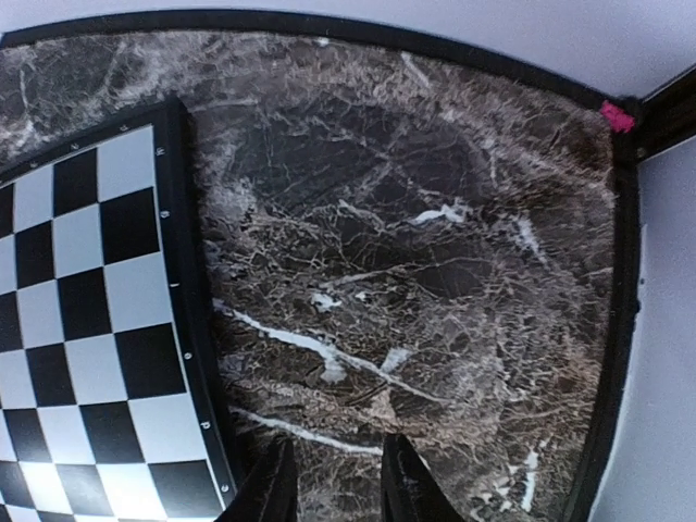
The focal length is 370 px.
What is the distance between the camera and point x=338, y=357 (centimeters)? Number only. 16.7
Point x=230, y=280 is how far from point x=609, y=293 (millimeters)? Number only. 207
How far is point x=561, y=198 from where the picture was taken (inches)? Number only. 7.1
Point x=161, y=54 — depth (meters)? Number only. 0.183
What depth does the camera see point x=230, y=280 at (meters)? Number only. 0.170
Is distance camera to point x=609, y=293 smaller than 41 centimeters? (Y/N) Y
